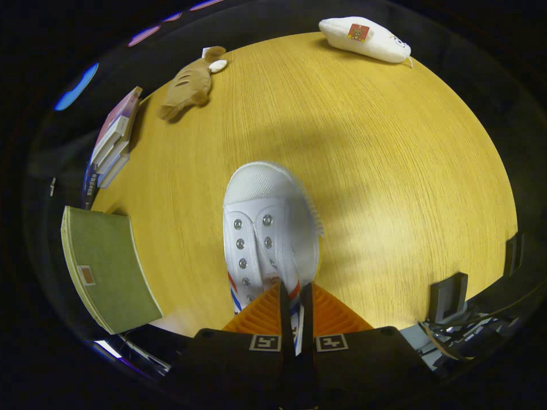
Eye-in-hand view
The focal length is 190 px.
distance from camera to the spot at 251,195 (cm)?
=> I'd say 14.7 centimeters.
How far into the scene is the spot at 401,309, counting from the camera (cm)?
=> Depth: 16.4 centimeters.
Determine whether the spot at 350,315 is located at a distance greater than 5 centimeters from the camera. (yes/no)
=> yes
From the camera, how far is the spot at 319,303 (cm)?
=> Depth: 10.1 centimeters.
